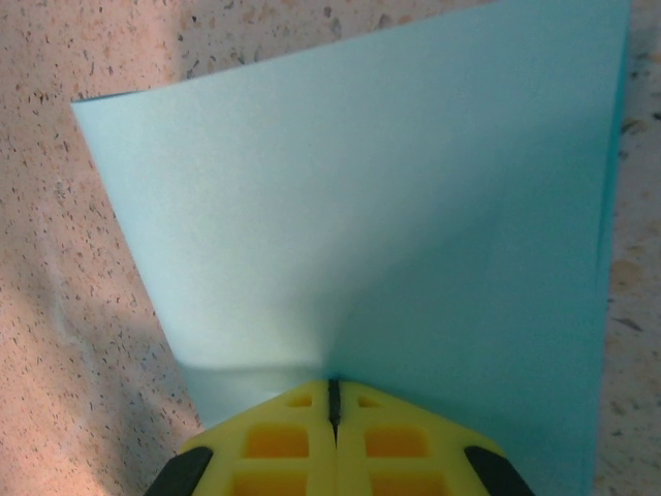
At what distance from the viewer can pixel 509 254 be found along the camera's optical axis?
0.213 ft

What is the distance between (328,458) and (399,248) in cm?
3.7

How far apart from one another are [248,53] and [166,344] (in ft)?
0.302

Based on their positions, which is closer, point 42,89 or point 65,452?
point 42,89

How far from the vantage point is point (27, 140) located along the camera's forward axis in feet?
0.489

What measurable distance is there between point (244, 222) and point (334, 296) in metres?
0.027

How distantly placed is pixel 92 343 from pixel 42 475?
5.96 inches

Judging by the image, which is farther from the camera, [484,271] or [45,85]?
[45,85]

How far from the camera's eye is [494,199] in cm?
6.4

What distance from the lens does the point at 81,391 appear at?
0.179 m

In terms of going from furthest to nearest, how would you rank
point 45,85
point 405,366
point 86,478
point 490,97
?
point 86,478 > point 45,85 > point 405,366 > point 490,97

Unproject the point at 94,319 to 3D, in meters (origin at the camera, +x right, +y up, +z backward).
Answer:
(-0.091, -0.026, -0.154)

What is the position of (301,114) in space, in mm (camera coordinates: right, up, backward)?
(-6, 26, -76)

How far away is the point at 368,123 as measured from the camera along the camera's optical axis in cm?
7.0

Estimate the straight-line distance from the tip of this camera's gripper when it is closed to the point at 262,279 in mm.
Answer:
33

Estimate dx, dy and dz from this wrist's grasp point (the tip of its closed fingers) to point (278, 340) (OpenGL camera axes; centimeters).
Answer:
(-1.4, 1.3, -0.5)

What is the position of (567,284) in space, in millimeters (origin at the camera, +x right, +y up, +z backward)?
(36, -5, -62)

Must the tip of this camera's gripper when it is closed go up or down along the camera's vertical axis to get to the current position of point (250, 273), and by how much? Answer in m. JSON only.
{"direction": "up", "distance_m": 0.030}

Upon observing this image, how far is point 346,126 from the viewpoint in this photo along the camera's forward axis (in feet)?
0.237

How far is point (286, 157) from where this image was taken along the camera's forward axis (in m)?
0.080

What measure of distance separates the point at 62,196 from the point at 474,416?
5.95 inches

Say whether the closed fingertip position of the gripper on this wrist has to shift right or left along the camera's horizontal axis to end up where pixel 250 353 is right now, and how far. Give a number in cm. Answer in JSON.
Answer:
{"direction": "left", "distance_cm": 2.3}

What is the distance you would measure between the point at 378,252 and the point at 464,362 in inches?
1.01

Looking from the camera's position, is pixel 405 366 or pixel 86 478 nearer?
pixel 405 366

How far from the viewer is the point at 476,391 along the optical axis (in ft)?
0.245

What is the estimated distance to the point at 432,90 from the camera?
0.064 meters

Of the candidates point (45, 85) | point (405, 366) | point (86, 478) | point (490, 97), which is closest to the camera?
point (490, 97)
